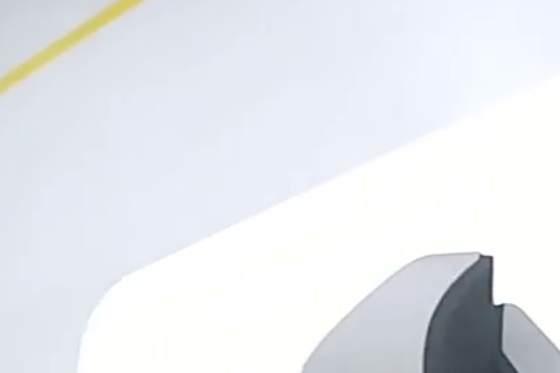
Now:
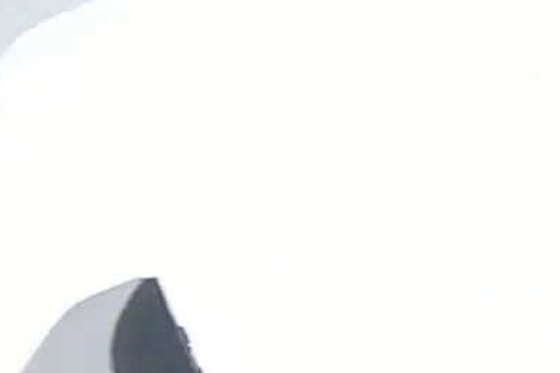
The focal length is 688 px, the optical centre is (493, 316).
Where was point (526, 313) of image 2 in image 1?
out of view
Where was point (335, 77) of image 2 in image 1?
hidden
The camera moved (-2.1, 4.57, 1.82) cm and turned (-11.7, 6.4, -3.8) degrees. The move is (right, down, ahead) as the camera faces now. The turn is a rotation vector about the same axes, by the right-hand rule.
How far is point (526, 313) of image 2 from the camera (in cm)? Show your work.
Same point in image 1: out of view, so can't triangulate
Estimated depth ≈ 32.5 cm
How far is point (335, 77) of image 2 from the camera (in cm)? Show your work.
Same point in image 1: hidden, so can't triangulate
Estimated depth ≈ 38.8 cm
